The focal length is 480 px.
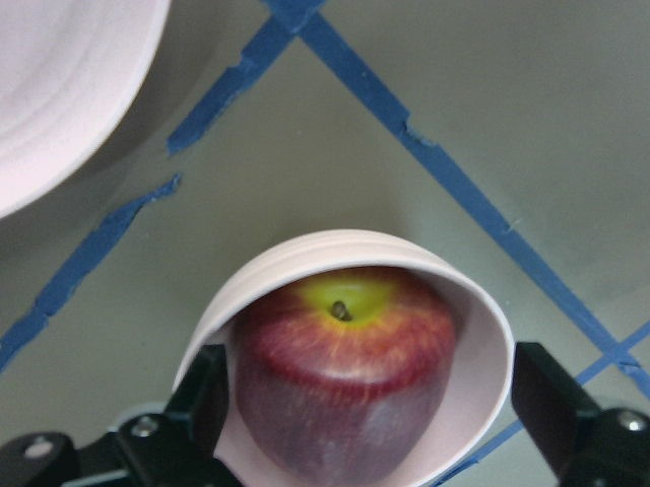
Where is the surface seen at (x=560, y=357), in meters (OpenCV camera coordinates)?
(0.121, 0.062, 0.253)

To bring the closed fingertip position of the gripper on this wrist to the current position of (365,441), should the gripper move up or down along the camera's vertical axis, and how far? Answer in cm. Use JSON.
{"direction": "down", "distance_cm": 2.4}

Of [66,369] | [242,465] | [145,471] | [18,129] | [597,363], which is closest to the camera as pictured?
[145,471]

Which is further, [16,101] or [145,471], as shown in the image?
[16,101]

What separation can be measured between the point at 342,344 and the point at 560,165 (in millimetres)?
121

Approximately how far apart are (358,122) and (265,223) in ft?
0.172

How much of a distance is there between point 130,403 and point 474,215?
175 mm

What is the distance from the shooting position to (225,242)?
0.186 meters

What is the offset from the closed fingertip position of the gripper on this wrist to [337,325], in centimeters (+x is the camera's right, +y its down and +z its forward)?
(-1.0, -1.2, -1.0)

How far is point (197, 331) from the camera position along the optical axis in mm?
155

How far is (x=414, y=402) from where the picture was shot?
0.150 m

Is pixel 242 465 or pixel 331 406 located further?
pixel 242 465

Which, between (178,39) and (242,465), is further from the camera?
(242,465)

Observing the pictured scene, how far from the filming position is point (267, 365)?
0.147 meters

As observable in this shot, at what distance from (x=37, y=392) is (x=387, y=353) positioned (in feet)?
0.522

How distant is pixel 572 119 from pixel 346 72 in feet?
0.305

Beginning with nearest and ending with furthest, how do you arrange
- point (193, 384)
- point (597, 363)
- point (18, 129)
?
point (193, 384), point (18, 129), point (597, 363)

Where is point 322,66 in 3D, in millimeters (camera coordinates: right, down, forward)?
(-4, -59, 161)

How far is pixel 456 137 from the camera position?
182 millimetres

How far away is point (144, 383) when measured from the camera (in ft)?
0.698

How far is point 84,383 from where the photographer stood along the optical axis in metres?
0.207

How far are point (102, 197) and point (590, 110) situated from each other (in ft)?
0.614

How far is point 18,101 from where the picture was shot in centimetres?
14.1

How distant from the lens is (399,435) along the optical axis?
6.02 inches

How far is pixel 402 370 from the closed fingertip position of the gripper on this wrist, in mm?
16

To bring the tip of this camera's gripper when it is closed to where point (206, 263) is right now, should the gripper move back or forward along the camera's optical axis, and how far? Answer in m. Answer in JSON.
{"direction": "forward", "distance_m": 0.030}

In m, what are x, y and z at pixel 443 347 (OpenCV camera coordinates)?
(0.037, 0.035, 0.157)
